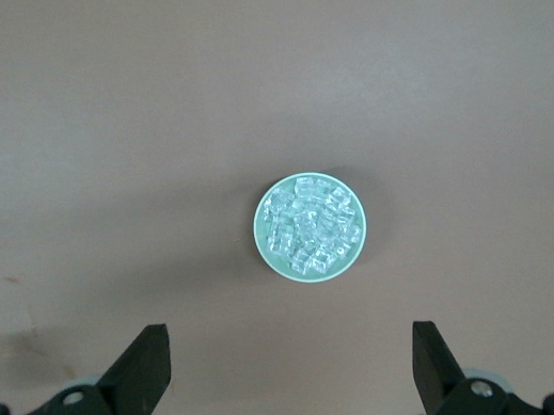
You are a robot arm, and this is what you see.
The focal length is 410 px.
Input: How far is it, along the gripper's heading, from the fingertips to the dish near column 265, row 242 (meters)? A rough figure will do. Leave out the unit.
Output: 0.34
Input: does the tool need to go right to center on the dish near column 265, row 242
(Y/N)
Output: N
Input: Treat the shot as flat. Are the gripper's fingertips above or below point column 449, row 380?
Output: above
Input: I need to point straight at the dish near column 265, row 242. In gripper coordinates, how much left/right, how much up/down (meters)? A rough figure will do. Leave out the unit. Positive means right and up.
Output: -0.05, -0.06
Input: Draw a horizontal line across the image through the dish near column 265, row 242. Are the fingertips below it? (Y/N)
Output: Y
